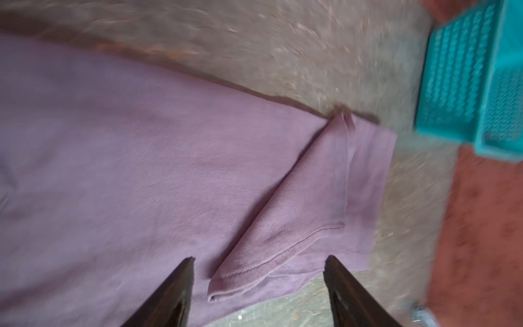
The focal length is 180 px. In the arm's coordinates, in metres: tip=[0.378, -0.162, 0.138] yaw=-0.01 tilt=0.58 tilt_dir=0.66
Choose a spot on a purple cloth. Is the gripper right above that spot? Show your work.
Purple cloth: pixel (155, 167)
Spot straight below the gripper: (207, 201)
Offset right in the image ≈ -0.046 m
Offset up in the image ≈ 0.037 m
Image right, in the arm's axes = (cos(yaw), sin(yaw)) = (cos(-0.01), sin(-0.01)) = (1.000, -0.010)
Image up, in the arm's axes = (-sin(yaw), cos(yaw)) = (0.010, 1.000)
Move = offset right × image right + offset up × image up = -0.046 × (1.000, -0.010) + 0.037 × (0.010, 1.000) = (-0.046, 0.037) m
Target = tip + move = (0.378, -0.162) + (-0.046, 0.037) = (0.332, -0.125) m
Distance to move = √((-0.046)² + 0.037²) = 0.059 m
Lined up (within 0.02 m)? 0.059 ≥ 0.02, so no
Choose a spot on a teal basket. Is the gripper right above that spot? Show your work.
Teal basket: pixel (471, 93)
Spot straight below the gripper: (207, 201)
Offset right in the image ≈ 0.416 m
Offset up in the image ≈ 0.132 m
Image right, in the arm's axes = (cos(yaw), sin(yaw)) = (cos(-0.01), sin(-0.01)) = (1.000, -0.010)
Image up, in the arm's axes = (-sin(yaw), cos(yaw)) = (0.010, 1.000)
Move = offset right × image right + offset up × image up = 0.416 × (1.000, -0.010) + 0.132 × (0.010, 1.000) = (0.417, 0.128) m
Target = tip + move = (0.378, -0.162) + (0.417, 0.128) = (0.795, -0.034) m
Distance to move = √(0.417² + 0.128²) = 0.436 m
Lined up (within 0.02 m)? 0.436 ≥ 0.02, so no
